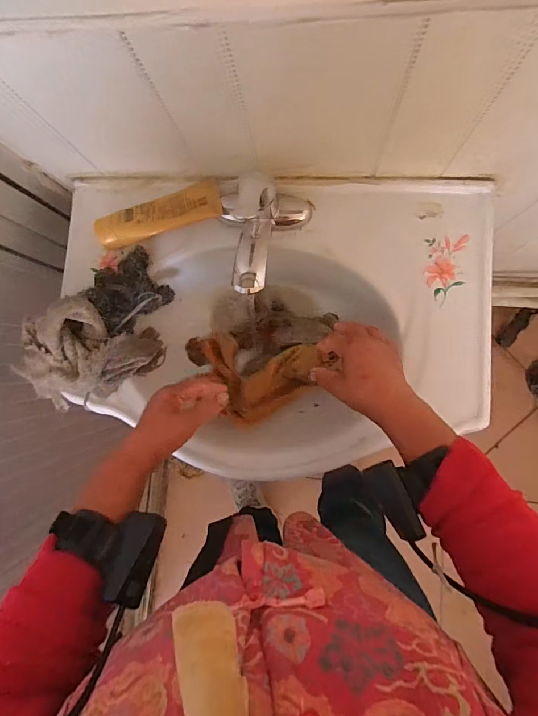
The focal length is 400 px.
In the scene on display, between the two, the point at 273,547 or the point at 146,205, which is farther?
the point at 146,205

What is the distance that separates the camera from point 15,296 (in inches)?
22.33

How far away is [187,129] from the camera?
441 mm

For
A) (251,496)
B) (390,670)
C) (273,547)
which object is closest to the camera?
(390,670)

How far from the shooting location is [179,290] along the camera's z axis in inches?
24.60

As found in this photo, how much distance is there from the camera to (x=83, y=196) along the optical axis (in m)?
0.593

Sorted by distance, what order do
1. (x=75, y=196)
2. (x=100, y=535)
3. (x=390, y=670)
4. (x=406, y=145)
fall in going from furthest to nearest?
(x=75, y=196) > (x=406, y=145) > (x=100, y=535) > (x=390, y=670)

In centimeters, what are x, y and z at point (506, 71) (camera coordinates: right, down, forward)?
(20.2, -24.6, 32.6)

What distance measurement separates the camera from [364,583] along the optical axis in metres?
0.316

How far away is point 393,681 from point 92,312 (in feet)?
1.568

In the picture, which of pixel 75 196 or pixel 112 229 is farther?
pixel 75 196

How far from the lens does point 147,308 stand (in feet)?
1.860

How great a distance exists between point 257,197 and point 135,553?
36.8 cm

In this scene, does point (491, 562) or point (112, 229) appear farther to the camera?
point (112, 229)

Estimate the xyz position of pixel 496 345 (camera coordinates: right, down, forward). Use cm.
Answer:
(71.1, -5.0, 129.6)

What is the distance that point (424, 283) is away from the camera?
0.539 meters

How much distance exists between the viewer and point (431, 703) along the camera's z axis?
0.214 m

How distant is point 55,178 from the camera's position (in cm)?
59.1

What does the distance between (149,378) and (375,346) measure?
376 mm

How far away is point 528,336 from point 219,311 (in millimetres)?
1002

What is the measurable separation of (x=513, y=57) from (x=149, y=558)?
1.700 ft

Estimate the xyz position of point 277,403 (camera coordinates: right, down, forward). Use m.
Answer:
(0.010, 0.057, 0.560)

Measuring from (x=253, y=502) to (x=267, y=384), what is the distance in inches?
31.66
